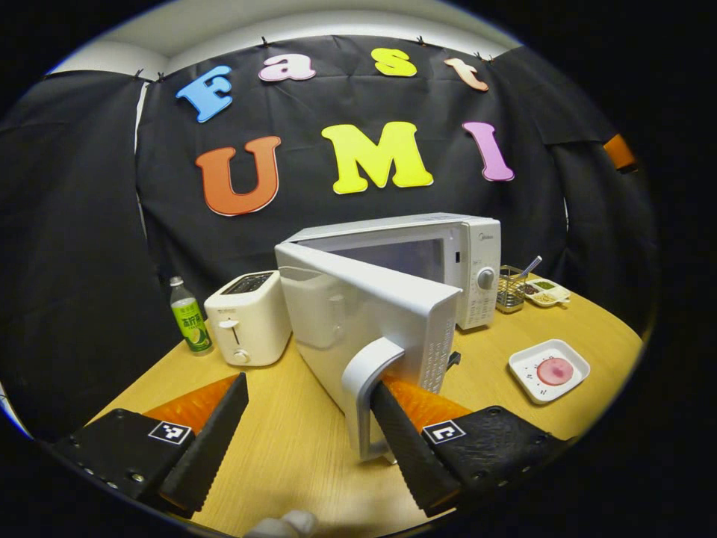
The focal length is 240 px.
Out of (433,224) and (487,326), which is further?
(487,326)

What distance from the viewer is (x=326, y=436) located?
22.9cm

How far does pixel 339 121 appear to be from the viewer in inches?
26.99

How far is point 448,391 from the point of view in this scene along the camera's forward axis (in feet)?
0.958

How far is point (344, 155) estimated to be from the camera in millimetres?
715

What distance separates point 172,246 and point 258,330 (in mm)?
566

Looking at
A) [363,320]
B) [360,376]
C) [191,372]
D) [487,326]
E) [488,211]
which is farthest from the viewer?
[488,211]

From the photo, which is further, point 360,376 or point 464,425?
point 360,376

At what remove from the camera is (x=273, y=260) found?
0.724 meters

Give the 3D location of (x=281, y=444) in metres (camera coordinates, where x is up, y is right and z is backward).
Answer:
(-0.250, -0.080, -0.209)

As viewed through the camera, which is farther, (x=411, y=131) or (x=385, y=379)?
(x=411, y=131)

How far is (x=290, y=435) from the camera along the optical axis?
0.228 meters

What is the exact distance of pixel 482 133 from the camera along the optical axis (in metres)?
0.717

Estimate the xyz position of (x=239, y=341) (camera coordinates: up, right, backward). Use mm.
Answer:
(-149, -206, -366)

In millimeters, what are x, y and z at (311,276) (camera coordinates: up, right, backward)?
(-9, -47, -236)

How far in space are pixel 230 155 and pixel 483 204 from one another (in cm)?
91.4

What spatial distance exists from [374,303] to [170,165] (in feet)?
2.898

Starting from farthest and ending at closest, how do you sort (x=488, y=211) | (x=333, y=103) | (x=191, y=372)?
(x=488, y=211)
(x=333, y=103)
(x=191, y=372)

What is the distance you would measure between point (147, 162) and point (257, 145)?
43.0 centimetres

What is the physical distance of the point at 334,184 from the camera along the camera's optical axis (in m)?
0.730

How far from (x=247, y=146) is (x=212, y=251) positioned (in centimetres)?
42.4

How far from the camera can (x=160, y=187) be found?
563mm

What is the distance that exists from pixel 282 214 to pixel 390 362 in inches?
27.13
